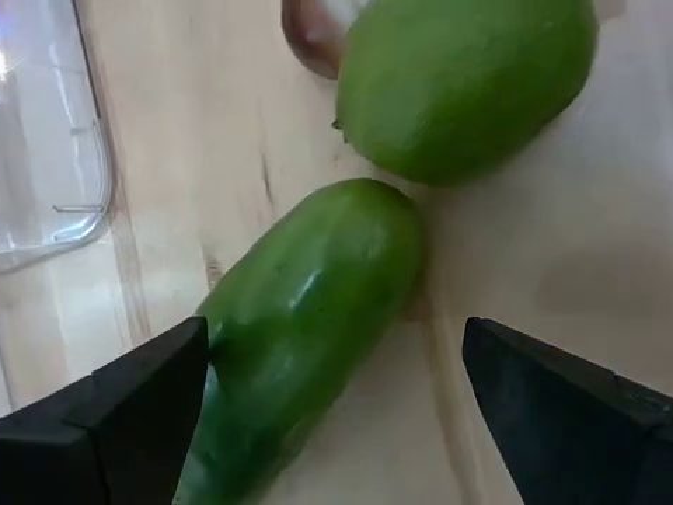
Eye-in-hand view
Please estimate the fingertips' distance from the green cucumber at (300, 330). (in inches) 0.4 inches
